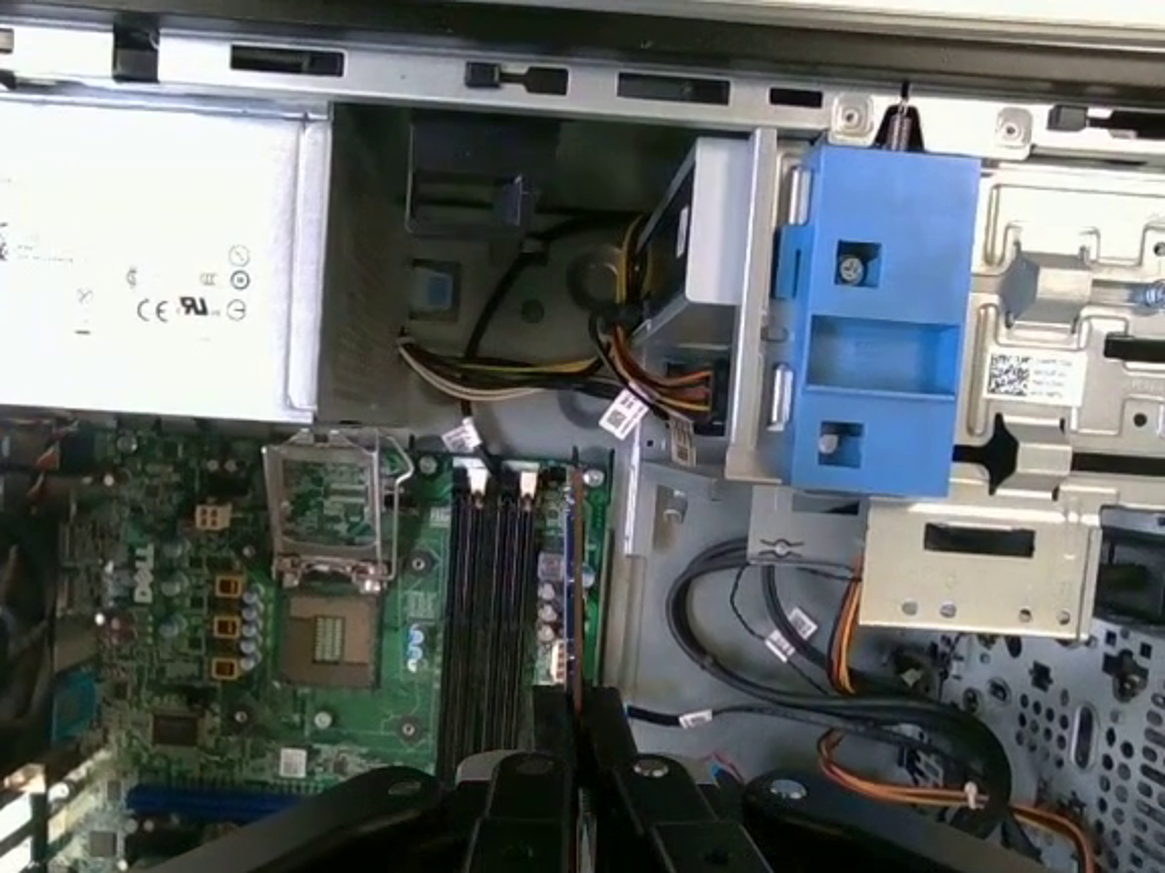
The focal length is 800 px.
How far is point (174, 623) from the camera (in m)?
0.349
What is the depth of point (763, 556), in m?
0.307
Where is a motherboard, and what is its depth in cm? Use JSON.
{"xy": [278, 595], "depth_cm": 35.3}
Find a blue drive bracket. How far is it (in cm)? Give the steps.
Pixel: (874, 267)
Edge pixels: (854, 493), (884, 152)
Size in pixels = √((884 − 854)² + (493 − 152)²) = 342 px
True size ≈ 8.1 cm
Depth = focal length × true size / size in pixels = 800 × 8.1 / 342 = 18.9 cm
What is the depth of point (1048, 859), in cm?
27.3
